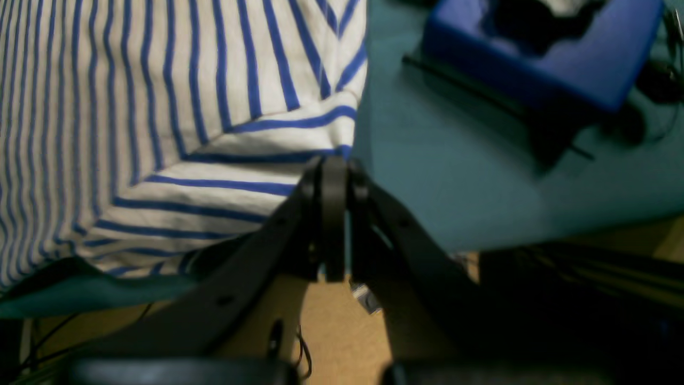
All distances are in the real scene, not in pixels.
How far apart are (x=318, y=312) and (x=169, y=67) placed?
2.873 ft

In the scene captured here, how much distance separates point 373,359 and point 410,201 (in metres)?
0.880

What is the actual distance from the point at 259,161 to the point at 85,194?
0.132 meters

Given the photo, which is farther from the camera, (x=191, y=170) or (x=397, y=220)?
(x=191, y=170)

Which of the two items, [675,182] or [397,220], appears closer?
[397,220]

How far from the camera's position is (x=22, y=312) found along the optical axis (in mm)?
240

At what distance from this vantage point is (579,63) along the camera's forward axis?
164 millimetres

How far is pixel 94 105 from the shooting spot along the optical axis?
21.7 centimetres

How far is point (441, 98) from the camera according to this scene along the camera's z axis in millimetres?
212

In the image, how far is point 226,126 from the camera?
0.205m

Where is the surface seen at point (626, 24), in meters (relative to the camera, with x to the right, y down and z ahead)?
(0.161, -0.096, 0.163)

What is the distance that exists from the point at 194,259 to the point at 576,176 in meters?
0.279

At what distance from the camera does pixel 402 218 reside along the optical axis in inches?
3.28

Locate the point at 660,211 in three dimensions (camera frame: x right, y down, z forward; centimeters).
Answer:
(22.1, 1.3, 19.9)

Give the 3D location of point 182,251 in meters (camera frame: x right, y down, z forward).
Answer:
(-0.115, 0.042, 0.210)

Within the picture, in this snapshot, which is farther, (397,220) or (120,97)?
(120,97)

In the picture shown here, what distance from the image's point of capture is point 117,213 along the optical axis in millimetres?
209

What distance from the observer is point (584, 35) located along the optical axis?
16.5cm

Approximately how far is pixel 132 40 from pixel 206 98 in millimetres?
74

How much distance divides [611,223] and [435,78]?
6.27 inches

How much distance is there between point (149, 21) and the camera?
215mm
